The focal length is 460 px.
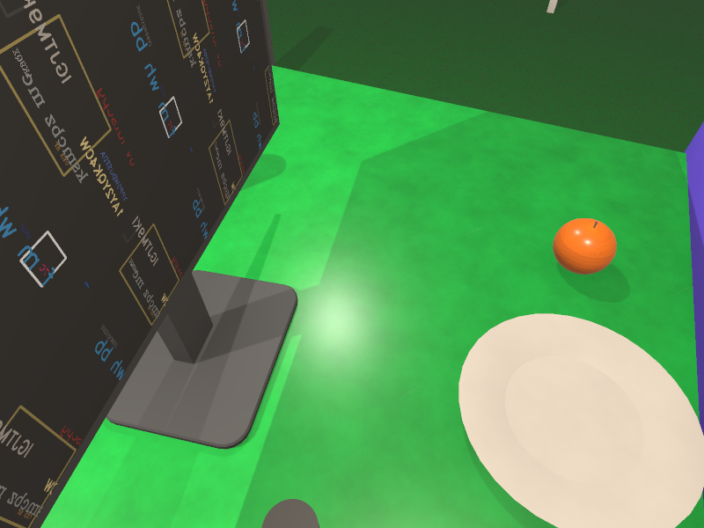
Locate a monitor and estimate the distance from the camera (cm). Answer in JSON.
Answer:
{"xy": [127, 231], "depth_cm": 36.5}

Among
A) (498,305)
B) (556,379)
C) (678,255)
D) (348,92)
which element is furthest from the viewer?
(348,92)

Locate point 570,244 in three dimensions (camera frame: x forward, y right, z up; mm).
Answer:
(600, 284, 26)

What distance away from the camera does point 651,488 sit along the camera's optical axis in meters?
0.45

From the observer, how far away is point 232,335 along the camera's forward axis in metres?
0.56

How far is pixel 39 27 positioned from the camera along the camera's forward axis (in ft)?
0.85

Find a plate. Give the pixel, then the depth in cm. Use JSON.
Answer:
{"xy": [582, 425], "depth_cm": 49.3}

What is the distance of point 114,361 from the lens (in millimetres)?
376

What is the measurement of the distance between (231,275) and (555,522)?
0.46 m

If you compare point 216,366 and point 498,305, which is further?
point 498,305

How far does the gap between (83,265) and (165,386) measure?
0.790 feet

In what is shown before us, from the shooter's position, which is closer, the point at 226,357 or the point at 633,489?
the point at 633,489

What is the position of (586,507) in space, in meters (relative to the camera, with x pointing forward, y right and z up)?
(0.434, 0.220, -0.229)

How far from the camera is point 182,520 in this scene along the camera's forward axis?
439 mm

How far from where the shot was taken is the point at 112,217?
0.34 m

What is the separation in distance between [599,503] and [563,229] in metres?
0.33

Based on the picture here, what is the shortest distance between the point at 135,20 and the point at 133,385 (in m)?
0.38

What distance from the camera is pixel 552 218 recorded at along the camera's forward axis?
0.71 metres

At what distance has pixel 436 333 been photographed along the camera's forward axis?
57.6 centimetres
